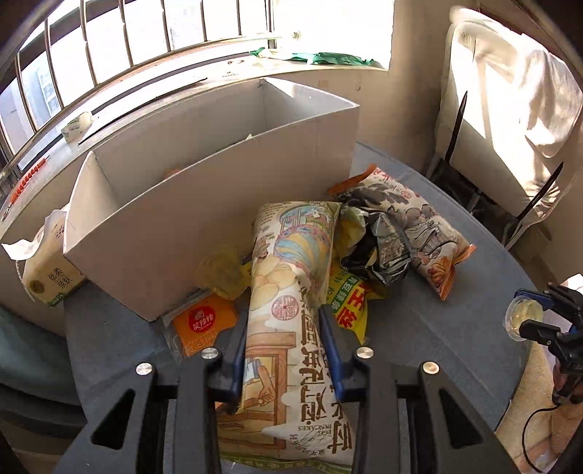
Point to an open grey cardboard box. x=219, y=204
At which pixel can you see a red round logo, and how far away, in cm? x=204, y=321, 17.0 cm
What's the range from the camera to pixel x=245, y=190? 16.4 cm
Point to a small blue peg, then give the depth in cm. not in this picture
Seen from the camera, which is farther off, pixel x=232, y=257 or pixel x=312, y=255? pixel x=232, y=257
